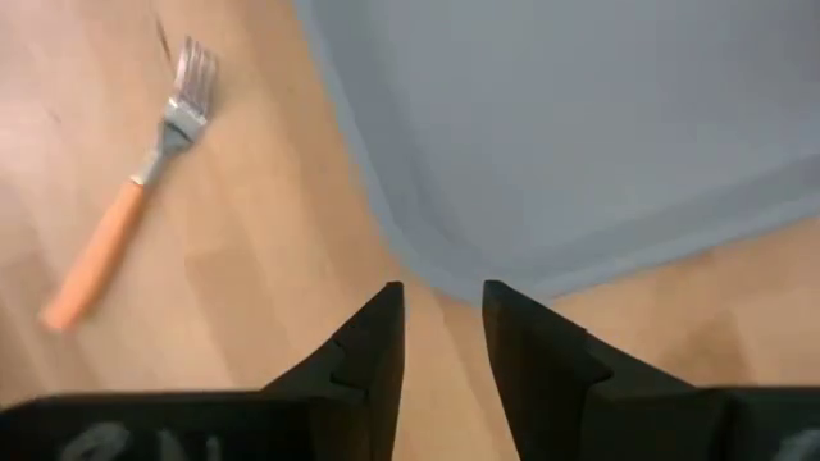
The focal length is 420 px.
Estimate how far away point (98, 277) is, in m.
0.26
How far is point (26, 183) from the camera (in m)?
0.26
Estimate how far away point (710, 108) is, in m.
0.21
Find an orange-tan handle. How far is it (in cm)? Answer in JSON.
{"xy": [83, 283], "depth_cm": 26.4}
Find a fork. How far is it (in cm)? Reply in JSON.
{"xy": [183, 122], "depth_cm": 24.3}
